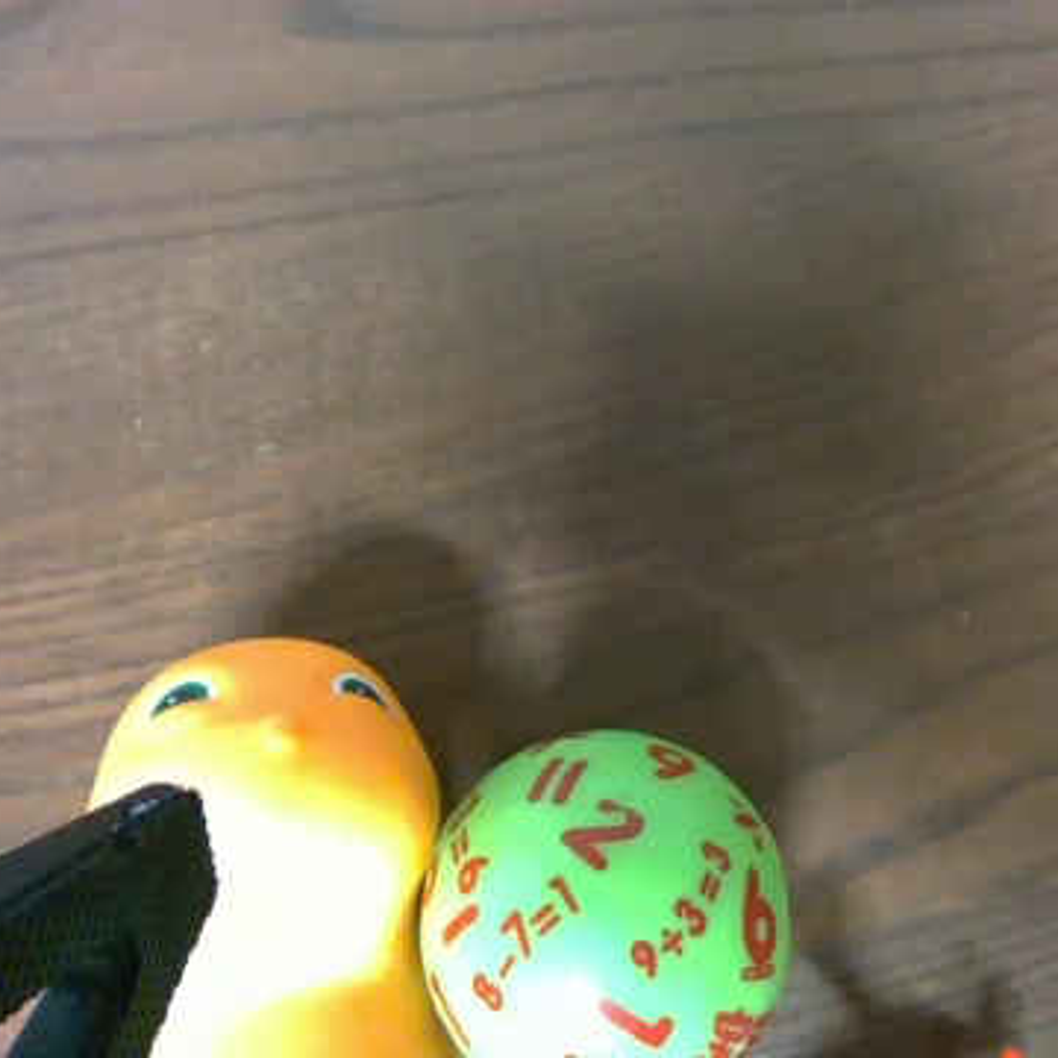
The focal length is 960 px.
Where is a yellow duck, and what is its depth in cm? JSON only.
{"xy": [268, 724], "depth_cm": 15.6}
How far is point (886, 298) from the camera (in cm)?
24.1
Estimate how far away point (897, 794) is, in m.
0.211
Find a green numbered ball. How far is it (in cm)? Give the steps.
Position in the image: (603, 883)
Endpoints: (424, 894), (786, 894)
Apparent size = 786 - 424 = 362 px
Real size: about 6.1 cm
Depth = focal length * real size / apparent size = 960 * 6.1 / 362 = 16.2 cm
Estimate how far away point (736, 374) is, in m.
0.236
